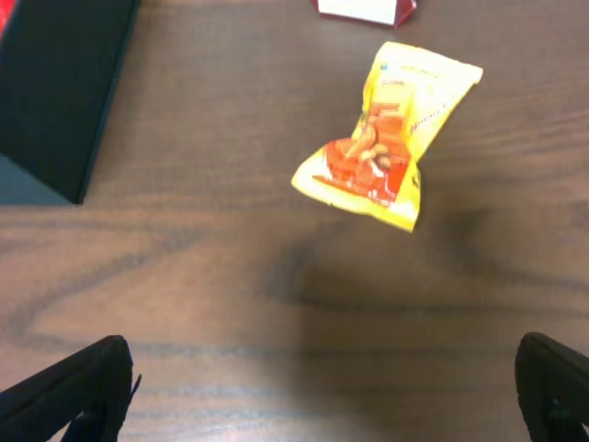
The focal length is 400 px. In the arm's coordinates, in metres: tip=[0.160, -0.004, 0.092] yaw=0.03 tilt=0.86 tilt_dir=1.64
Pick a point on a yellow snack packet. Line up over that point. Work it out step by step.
Yellow snack packet: at (358, 176)
Spot straight below the gripper: (328, 384)
Error right in the image ~ 0.016 m
Error up in the image ~ 0.096 m
Image right, in the arm's axes = (cos(yaw), sin(yaw)) = (cos(0.03), sin(0.03)) = (1.000, 0.030)
Image up, in the arm's axes = (-sin(yaw), cos(yaw)) = (-0.030, 1.000)
Move = error right * image right + error up * image up = 0.016 * (1.000, 0.030) + 0.096 * (-0.030, 1.000) = (0.013, 0.096) m
New position = tip + move = (0.160, -0.004) + (0.013, 0.096) = (0.173, 0.092) m
Length of the move = sqrt(0.013**2 + 0.096**2) = 0.097 m
Lined up already (within 0.02 m)? 0.097 >= 0.02, so no
